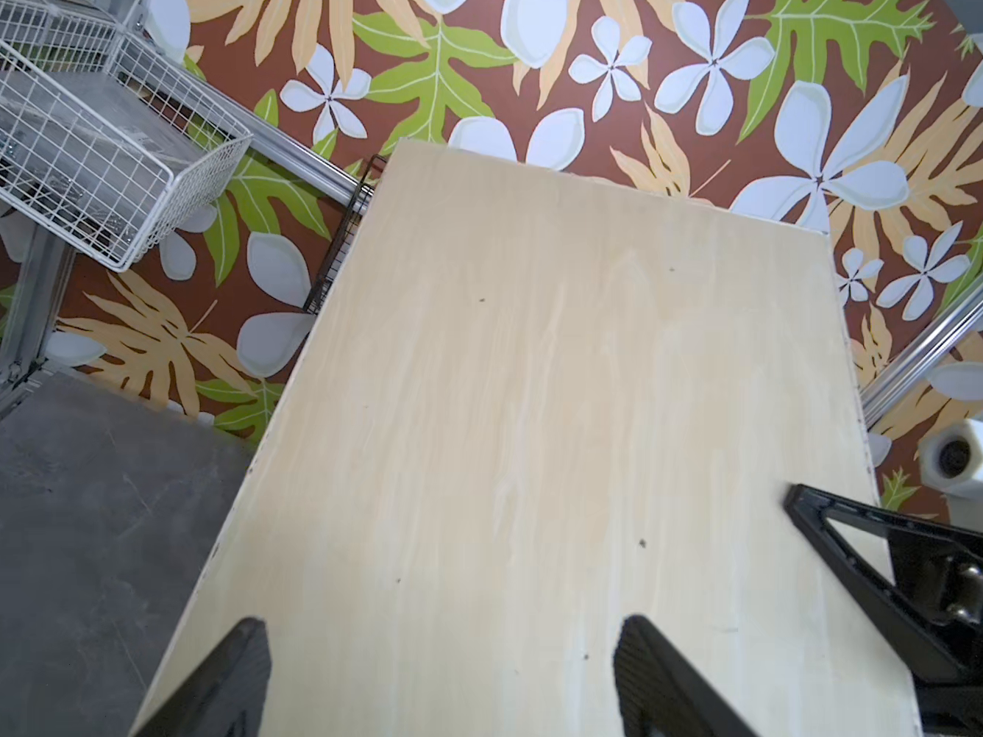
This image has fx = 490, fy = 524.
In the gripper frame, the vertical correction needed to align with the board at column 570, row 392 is 1.6 in down.
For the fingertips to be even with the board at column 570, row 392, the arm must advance 6.4 in.
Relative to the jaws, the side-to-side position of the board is 2.7 in right.
